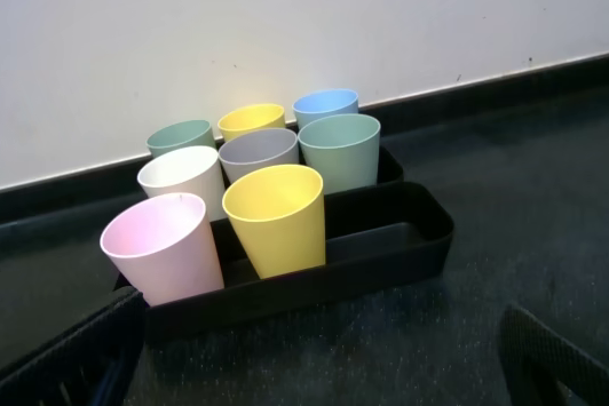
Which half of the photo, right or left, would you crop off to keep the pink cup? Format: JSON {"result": "right"}
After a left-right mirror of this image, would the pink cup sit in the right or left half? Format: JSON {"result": "right"}
